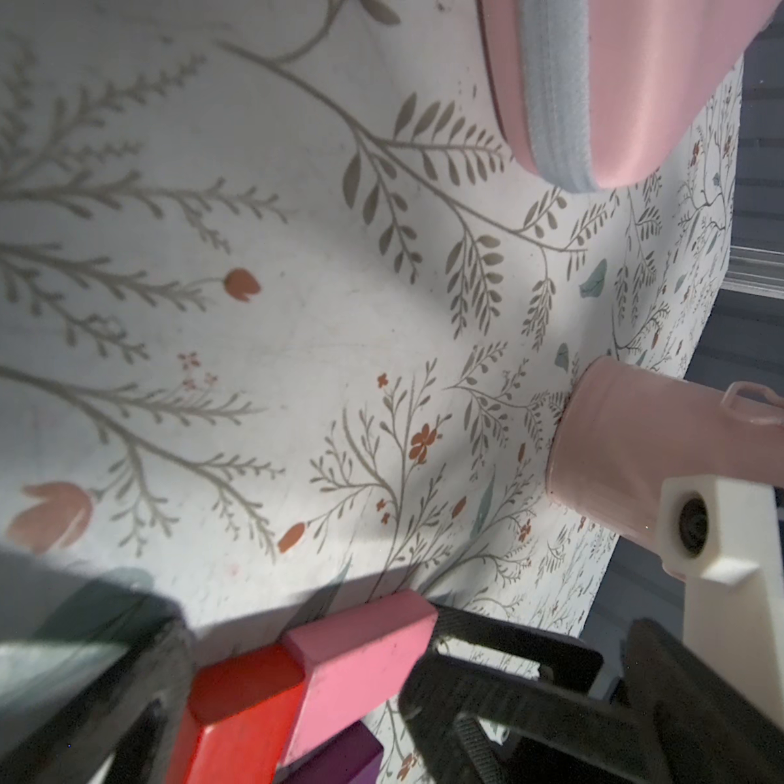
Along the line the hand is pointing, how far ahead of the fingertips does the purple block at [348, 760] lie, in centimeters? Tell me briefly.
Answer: The approach depth from the fingertips to the purple block at [348, 760] is about 2.0 centimeters.
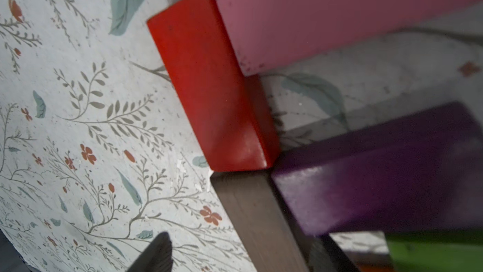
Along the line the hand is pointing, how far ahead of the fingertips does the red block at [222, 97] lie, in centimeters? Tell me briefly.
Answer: The approach depth from the fingertips to the red block at [222, 97] is about 1.2 centimeters.
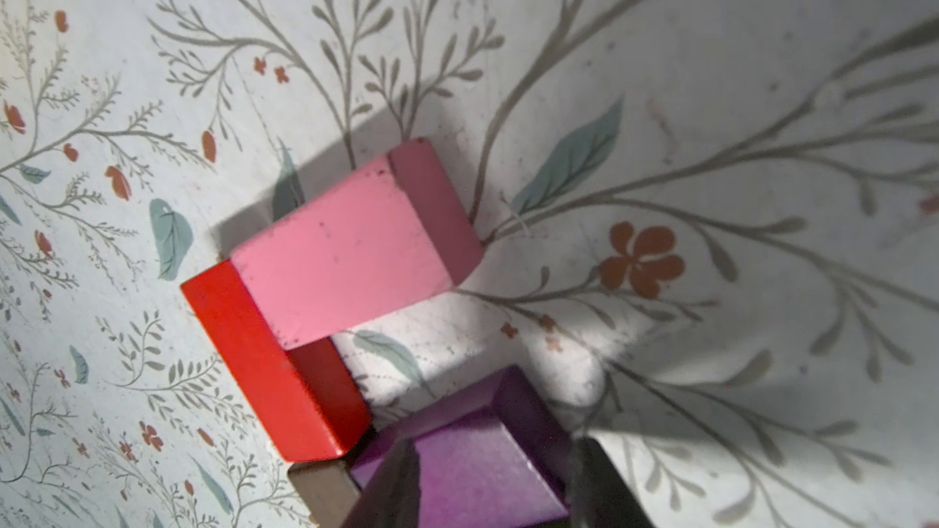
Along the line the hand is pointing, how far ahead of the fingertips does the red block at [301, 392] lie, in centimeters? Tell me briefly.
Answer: The approach depth from the fingertips to the red block at [301, 392] is about 2.4 centimeters.
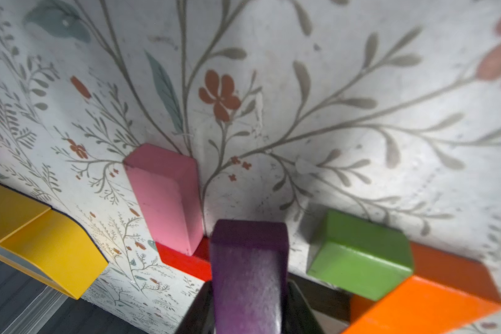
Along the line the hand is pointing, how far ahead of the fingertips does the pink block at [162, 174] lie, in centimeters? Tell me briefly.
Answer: The approach depth from the fingertips to the pink block at [162, 174] is about 1.5 centimeters.
